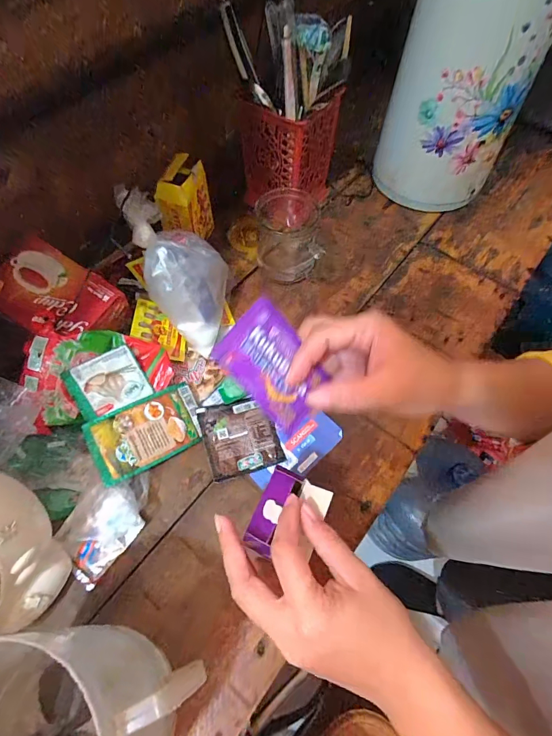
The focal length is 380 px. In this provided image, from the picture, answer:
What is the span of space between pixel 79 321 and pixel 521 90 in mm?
534

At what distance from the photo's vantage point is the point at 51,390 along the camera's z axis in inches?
13.50

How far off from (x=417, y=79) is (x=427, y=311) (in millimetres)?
299

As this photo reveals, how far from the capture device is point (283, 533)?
0.776ft

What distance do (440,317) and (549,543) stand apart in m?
0.257

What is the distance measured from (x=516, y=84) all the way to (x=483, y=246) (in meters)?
0.177

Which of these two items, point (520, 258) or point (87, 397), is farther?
point (520, 258)

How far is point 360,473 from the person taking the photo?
36.7 cm

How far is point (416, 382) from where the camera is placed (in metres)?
0.247

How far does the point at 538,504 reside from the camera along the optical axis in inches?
10.97

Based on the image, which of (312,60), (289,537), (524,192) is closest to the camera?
(289,537)

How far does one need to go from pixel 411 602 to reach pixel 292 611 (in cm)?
102.5

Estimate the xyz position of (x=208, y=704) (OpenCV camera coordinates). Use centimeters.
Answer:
(-5.1, 25.5, 28.5)

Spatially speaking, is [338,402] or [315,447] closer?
[338,402]

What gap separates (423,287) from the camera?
47.6 cm

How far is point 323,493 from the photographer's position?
0.275 meters

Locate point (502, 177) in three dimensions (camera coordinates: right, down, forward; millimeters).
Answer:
(344, -289, 569)

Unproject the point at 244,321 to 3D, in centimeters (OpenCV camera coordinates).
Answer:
(-2.0, -2.9, 23.2)

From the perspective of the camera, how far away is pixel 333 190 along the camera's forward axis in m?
0.562

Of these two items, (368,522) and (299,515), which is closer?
(299,515)

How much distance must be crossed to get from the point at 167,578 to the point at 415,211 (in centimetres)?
54.4

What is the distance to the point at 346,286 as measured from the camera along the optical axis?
48.1cm

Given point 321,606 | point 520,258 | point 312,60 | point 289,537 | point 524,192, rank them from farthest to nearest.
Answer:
point 524,192 → point 520,258 → point 312,60 → point 289,537 → point 321,606
